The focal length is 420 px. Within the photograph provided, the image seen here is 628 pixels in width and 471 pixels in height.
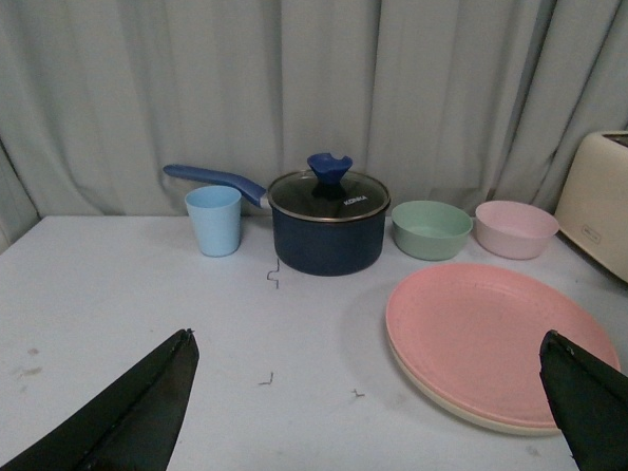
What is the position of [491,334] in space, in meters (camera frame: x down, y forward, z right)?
(0.110, 0.460, 0.197)

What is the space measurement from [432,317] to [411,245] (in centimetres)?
14.9

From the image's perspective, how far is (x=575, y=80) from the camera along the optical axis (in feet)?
1.94

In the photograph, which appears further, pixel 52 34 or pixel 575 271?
pixel 575 271

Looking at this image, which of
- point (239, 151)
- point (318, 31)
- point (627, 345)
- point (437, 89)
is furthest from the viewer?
point (239, 151)

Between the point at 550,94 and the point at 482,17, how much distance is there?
0.506ft

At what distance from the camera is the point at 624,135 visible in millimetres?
613

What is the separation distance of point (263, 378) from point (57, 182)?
1.596 ft

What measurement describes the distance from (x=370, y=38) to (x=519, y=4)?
0.19m

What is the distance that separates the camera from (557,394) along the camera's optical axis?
92 mm

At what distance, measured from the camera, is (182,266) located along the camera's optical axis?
58.8 cm

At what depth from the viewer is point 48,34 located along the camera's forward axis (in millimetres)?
546

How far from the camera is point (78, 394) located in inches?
15.64

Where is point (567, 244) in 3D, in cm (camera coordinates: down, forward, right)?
(1.4, 66.2, 40.5)

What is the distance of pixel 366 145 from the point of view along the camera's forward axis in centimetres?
63.5

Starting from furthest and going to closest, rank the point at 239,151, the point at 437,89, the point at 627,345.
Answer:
the point at 239,151 → the point at 437,89 → the point at 627,345

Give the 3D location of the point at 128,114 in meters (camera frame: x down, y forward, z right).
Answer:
(-0.167, 0.589, -0.257)

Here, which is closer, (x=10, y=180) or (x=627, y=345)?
(x=627, y=345)

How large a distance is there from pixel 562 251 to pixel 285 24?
1.710ft

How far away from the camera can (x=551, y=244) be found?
661mm

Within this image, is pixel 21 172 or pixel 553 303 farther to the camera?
pixel 21 172

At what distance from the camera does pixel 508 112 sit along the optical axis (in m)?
0.60

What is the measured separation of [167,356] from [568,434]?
0.286 feet
